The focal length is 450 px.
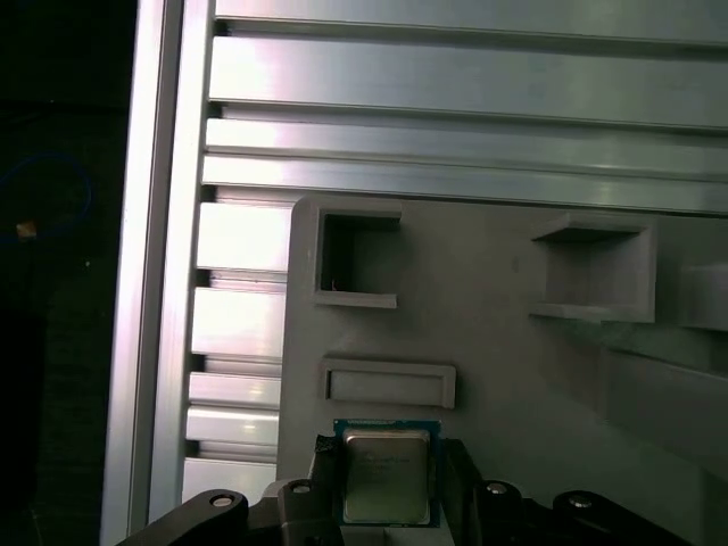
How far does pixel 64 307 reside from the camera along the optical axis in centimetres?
107.4

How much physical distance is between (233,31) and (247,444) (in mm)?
198

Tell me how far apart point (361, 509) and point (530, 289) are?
0.116 metres

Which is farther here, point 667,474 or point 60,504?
point 60,504

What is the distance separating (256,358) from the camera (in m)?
0.211

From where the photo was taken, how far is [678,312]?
0.656ft

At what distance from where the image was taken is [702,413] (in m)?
0.141

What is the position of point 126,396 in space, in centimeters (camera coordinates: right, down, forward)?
(-11.1, 5.5, 20.9)

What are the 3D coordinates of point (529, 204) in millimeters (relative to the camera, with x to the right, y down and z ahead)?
(77, -35, 209)

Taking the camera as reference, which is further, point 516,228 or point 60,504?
point 60,504

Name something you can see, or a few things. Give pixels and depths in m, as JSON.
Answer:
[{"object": "cpu", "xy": [386, 471], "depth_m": 0.149}, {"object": "grey plastic fixture", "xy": [499, 377], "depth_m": 0.200}]

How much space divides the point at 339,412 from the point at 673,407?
127 millimetres

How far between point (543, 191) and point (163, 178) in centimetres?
17.9

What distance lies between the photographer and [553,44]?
212mm

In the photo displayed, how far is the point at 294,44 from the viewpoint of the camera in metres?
0.212

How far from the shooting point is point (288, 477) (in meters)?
0.200

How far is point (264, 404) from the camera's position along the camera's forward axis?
20.9 centimetres
